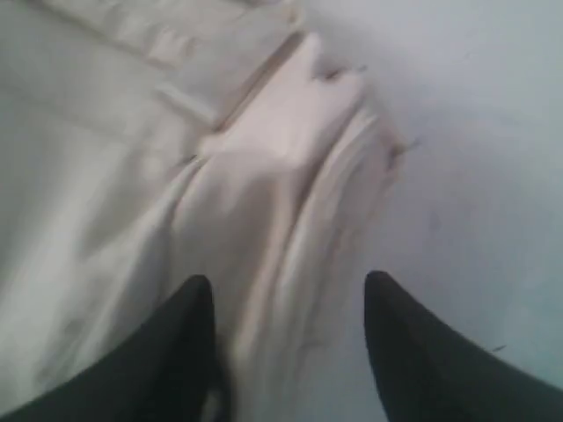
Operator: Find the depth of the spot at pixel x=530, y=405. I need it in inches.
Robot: 2.4
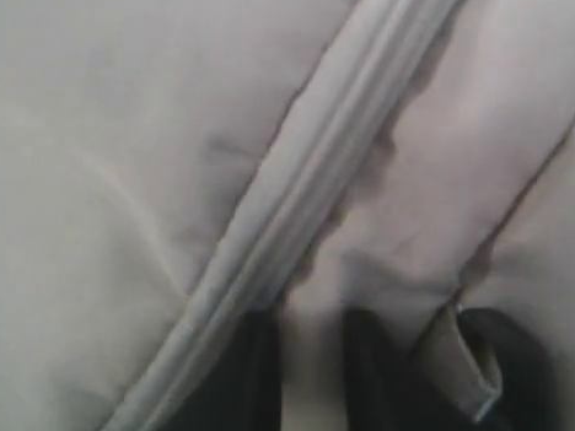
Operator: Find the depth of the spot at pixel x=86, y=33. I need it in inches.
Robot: 5.0
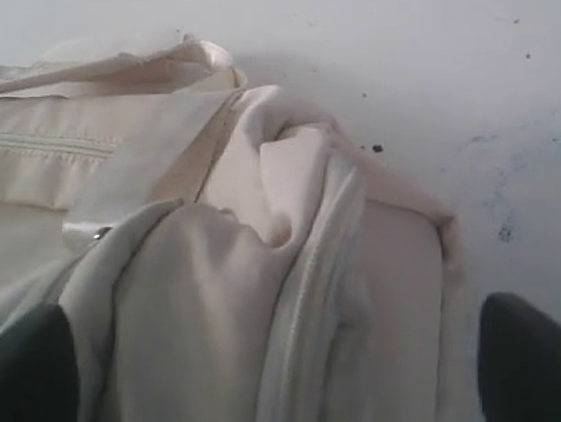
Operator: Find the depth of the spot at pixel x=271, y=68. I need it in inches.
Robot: 16.9
